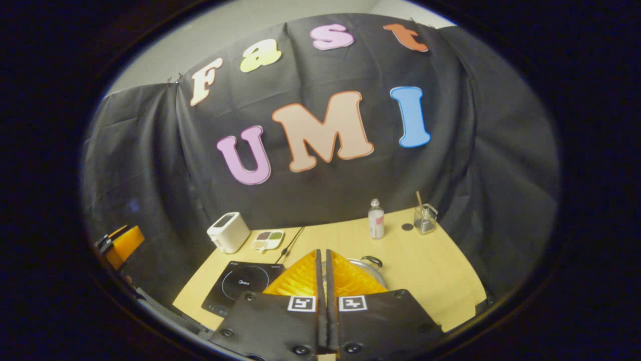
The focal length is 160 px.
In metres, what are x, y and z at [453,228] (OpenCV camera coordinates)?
(0.822, 0.312, 0.710)

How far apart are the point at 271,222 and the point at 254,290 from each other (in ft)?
1.569

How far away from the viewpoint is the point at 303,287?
0.268ft

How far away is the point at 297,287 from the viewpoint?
0.269 feet

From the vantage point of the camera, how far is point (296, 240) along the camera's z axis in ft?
2.373

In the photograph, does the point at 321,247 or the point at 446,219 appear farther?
the point at 446,219

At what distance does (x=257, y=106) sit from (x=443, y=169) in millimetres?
948

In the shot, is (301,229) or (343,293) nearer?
(343,293)

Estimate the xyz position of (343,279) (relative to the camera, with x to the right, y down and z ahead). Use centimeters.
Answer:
(1.5, 7.3, 9.1)

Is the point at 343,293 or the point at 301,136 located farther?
the point at 301,136

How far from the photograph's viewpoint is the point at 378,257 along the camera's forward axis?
505 mm

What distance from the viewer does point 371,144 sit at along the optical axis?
2.064 feet

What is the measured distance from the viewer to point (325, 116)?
60.3 centimetres

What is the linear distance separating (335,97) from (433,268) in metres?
0.806

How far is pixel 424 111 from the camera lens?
0.534m

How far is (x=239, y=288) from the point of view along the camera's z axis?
0.387m

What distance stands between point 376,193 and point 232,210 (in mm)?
748
